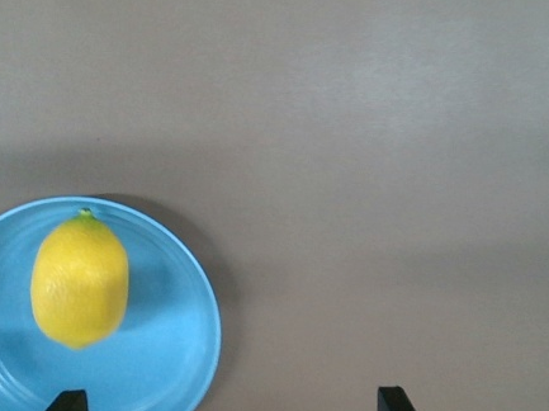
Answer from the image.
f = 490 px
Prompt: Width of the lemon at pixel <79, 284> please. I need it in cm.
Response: Roughly 5.9 cm.

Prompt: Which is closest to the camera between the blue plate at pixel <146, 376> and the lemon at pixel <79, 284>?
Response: It's the lemon.

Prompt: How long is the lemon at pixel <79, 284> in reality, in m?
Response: Probably 0.088 m.

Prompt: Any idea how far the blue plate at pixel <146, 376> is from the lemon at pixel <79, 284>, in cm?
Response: Somewhere around 10.5 cm.

